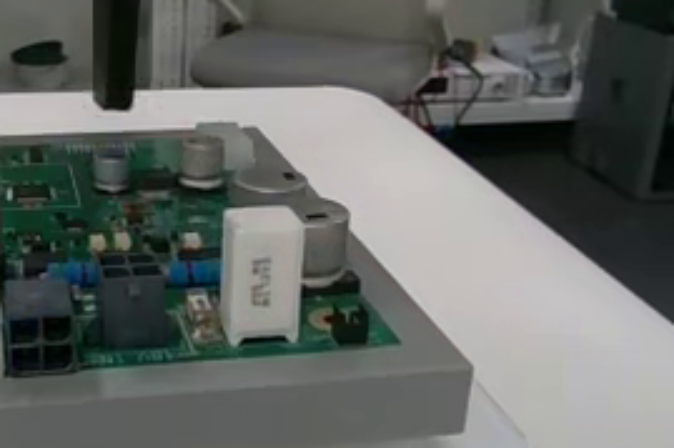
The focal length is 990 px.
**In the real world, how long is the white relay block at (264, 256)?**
0.025 meters.

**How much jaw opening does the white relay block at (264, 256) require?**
0.015 meters.

